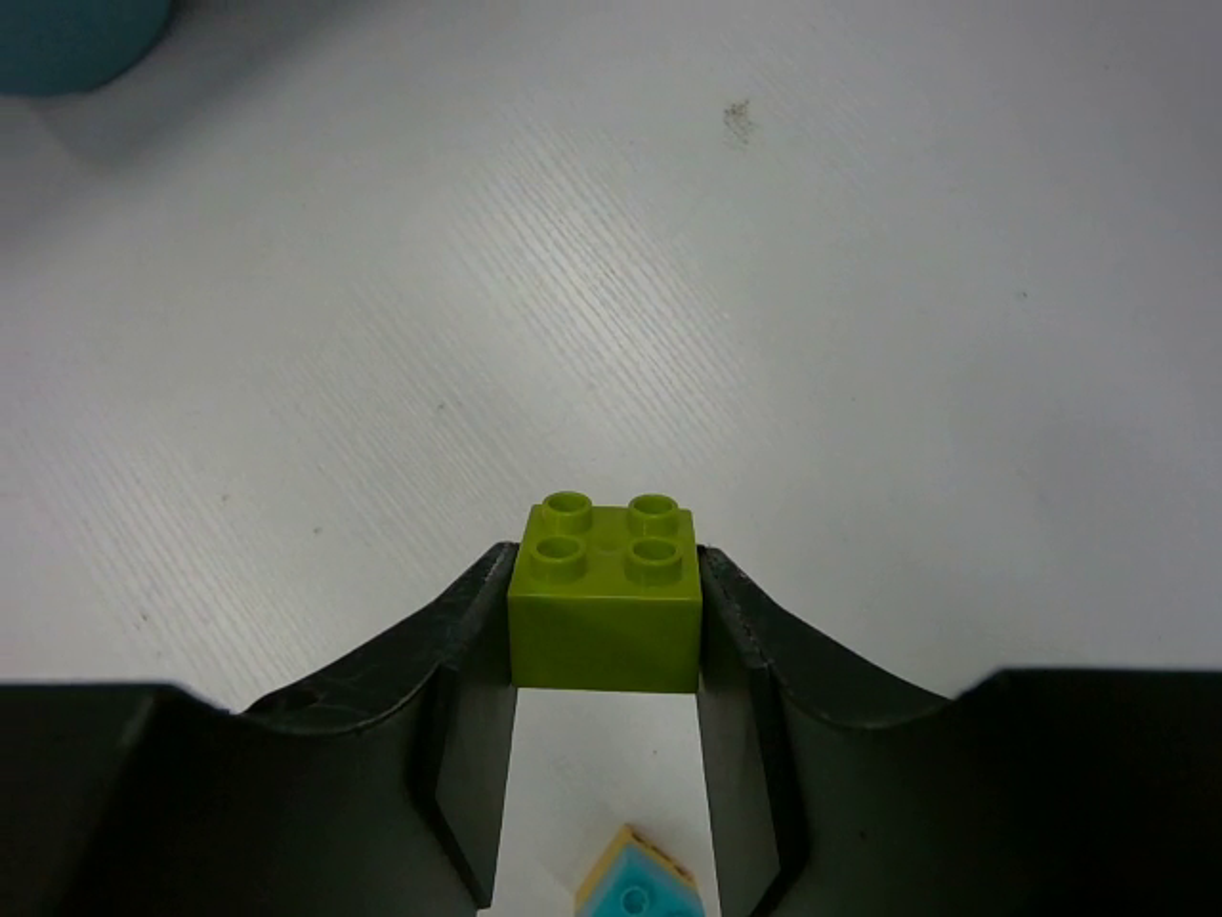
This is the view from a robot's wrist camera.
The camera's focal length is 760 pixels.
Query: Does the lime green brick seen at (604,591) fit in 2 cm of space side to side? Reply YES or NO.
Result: NO.
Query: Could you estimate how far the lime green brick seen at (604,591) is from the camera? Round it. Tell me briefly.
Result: Roughly 12 cm from the viewpoint.
